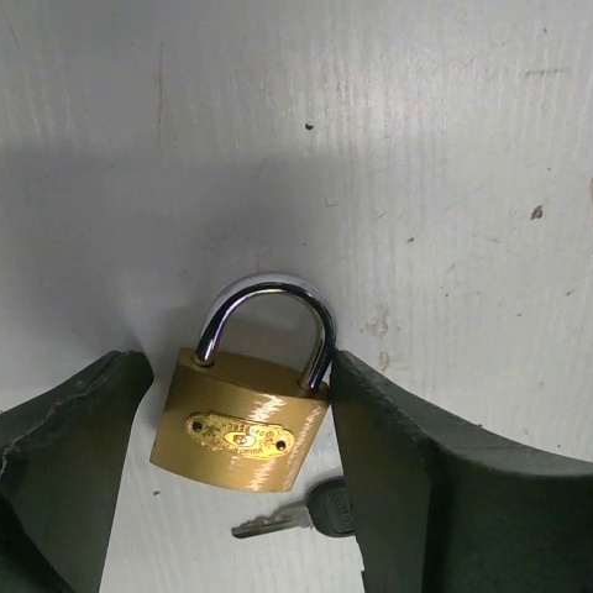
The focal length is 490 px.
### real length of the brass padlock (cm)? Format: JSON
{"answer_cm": 6.6}

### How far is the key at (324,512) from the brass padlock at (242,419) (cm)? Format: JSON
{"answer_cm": 6.3}

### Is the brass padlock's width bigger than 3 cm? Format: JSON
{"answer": true}

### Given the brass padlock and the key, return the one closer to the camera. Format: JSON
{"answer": "brass padlock"}

